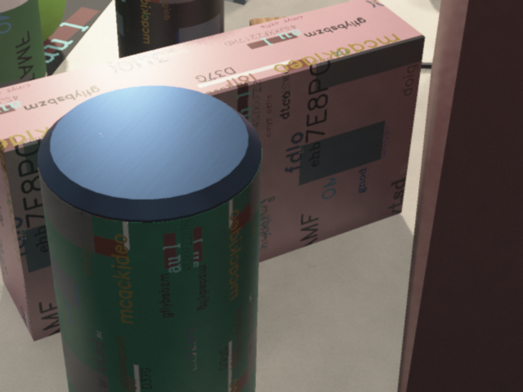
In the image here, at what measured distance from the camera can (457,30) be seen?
260mm

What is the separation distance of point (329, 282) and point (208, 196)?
16.0cm

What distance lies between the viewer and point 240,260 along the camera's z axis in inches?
12.34

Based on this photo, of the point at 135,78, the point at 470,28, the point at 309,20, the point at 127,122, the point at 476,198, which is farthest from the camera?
the point at 309,20

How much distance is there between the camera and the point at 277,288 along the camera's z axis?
1.433 feet

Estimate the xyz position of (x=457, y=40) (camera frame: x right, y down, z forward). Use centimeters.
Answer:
(4.7, -3.7, 25.1)

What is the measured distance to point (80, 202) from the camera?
0.289m

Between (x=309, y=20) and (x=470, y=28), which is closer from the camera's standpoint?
(x=470, y=28)

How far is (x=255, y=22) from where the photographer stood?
1.781 feet

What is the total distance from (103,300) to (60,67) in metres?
0.288

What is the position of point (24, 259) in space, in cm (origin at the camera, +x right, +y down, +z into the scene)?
(-8.7, 2.3, 38.3)

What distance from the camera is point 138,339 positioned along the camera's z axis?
31.4 cm

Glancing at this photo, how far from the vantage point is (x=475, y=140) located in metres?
0.238

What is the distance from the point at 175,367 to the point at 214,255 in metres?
0.044

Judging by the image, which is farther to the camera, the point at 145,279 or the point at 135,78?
the point at 135,78

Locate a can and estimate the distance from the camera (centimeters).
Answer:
(154, 241), 29.0 centimeters

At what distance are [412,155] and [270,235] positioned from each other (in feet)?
0.348

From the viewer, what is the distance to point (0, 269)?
0.442 m
